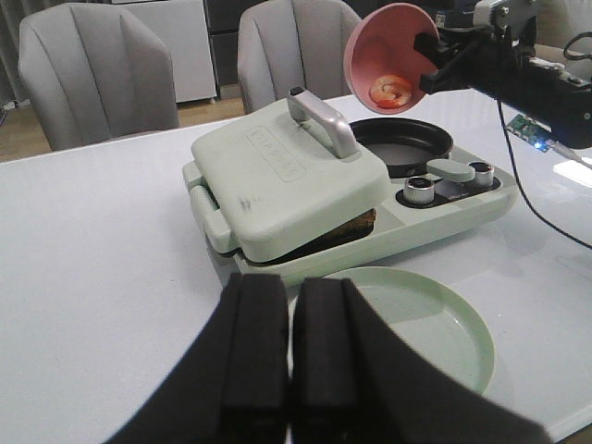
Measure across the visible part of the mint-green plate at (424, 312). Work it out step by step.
True size: about 14.9 cm
Edges: (370, 267), (493, 369)
Size in pixels = sqrt((493 - 370)^2 + (369 - 267)^2) = 160 px
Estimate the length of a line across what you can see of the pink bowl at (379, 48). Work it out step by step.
True size: about 10.7 cm
Edges: (344, 55), (429, 60)
Size in pixels = sqrt((429 - 344)^2 + (60 - 55)^2) = 85 px
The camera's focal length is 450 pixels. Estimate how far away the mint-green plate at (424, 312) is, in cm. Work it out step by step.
Depth = focal length * true size / size in pixels = 450 * 14.9 / 160 = 41.9 cm
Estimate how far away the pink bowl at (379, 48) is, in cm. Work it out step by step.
Depth = focal length * true size / size in pixels = 450 * 10.7 / 85 = 56.6 cm
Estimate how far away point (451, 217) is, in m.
0.501
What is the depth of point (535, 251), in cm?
52.2
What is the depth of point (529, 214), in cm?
58.5
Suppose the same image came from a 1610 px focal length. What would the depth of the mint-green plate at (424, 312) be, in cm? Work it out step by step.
Depth = focal length * true size / size in pixels = 1610 * 14.9 / 160 = 149.9 cm
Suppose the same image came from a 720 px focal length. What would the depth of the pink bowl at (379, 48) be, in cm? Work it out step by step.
Depth = focal length * true size / size in pixels = 720 * 10.7 / 85 = 90.6 cm
